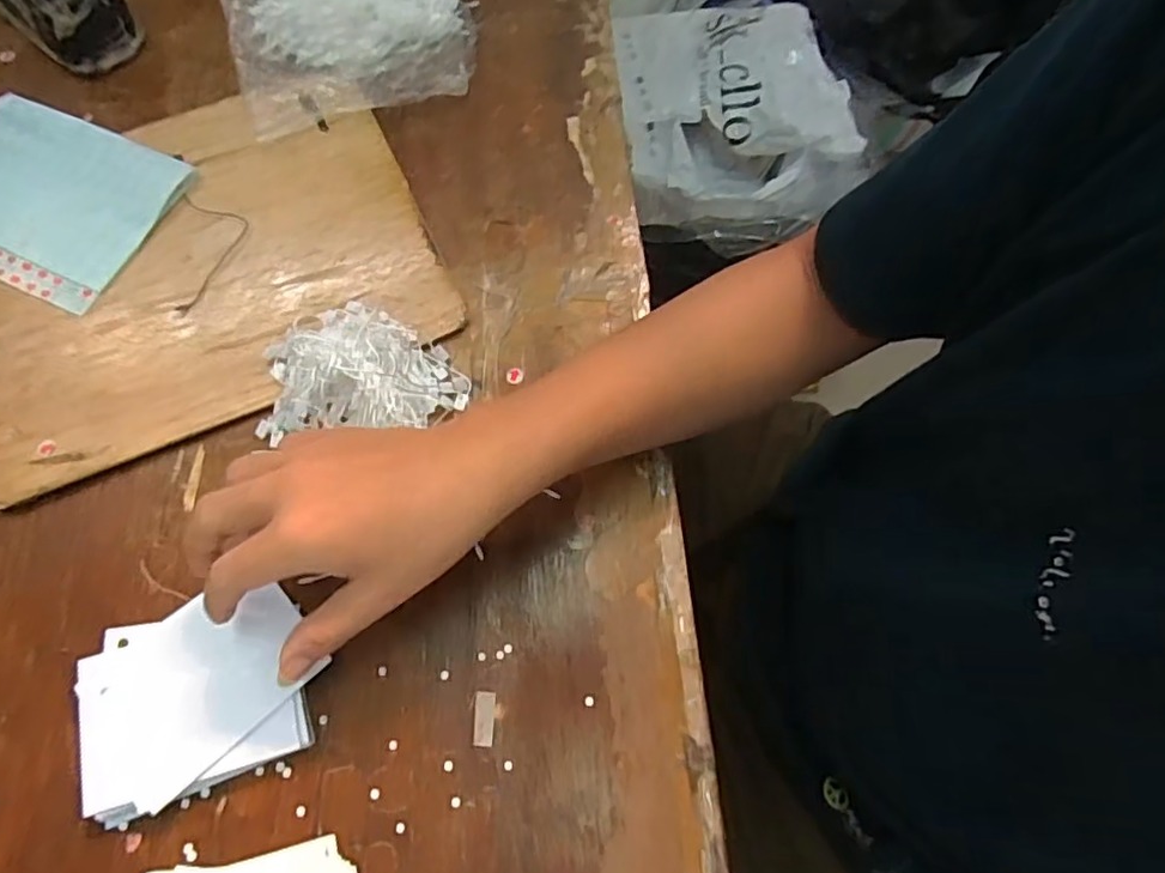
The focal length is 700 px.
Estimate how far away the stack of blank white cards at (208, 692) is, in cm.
34.3
